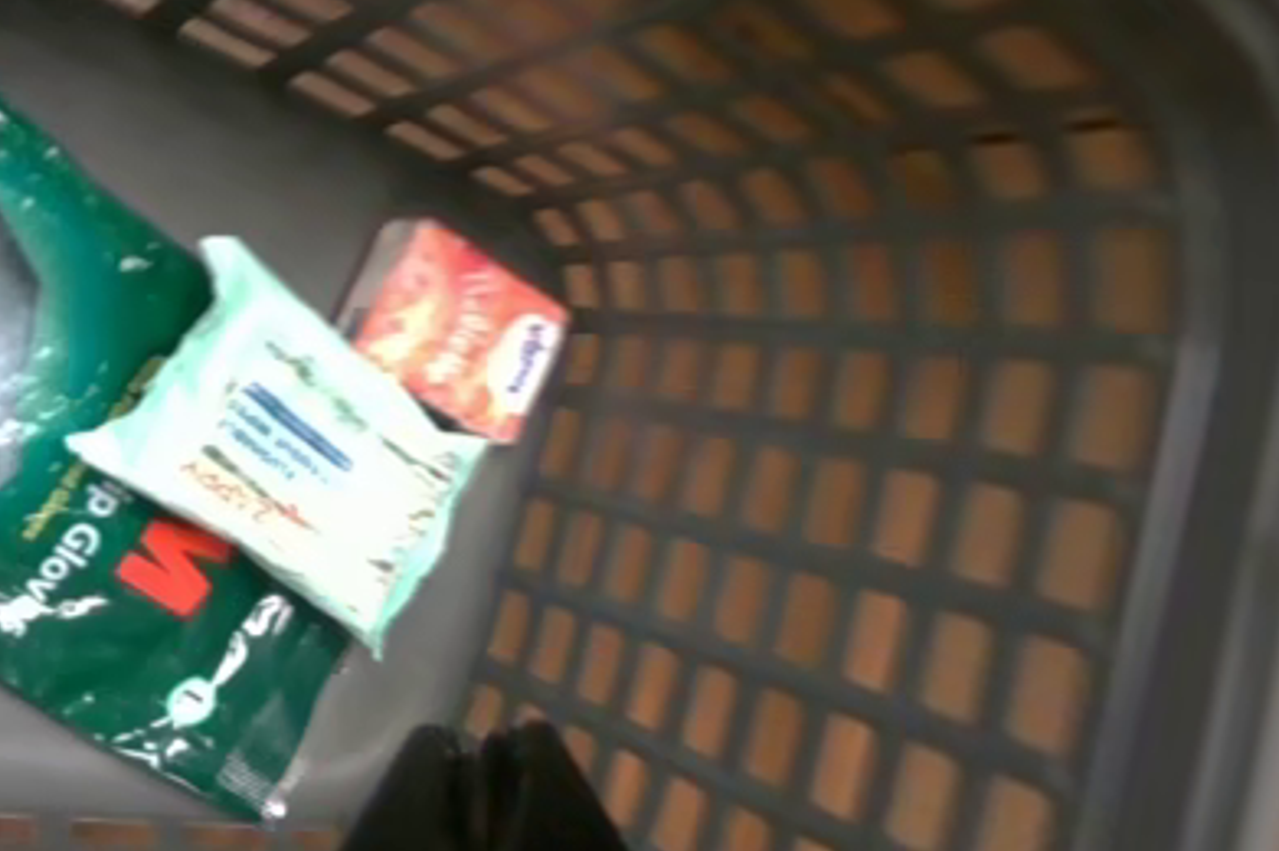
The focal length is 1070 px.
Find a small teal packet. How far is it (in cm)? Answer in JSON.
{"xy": [279, 443], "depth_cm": 31.5}
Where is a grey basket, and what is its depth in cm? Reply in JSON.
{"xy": [884, 83], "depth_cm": 24.4}
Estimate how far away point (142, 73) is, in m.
0.311
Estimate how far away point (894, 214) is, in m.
0.287
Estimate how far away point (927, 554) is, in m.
0.284
